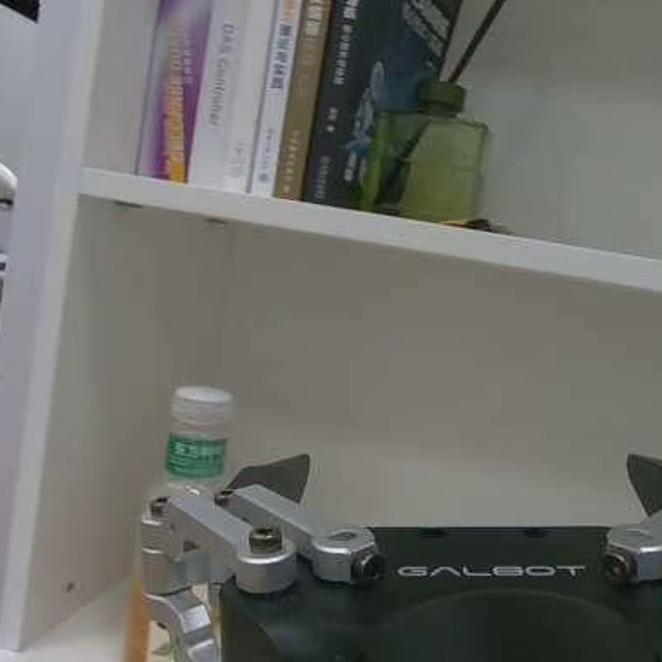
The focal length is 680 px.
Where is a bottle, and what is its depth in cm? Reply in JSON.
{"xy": [426, 163], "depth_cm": 53.3}
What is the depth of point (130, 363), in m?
0.551
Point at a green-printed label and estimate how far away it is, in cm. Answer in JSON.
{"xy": [192, 457], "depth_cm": 47.1}
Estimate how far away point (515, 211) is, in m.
0.647
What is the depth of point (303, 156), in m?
0.484
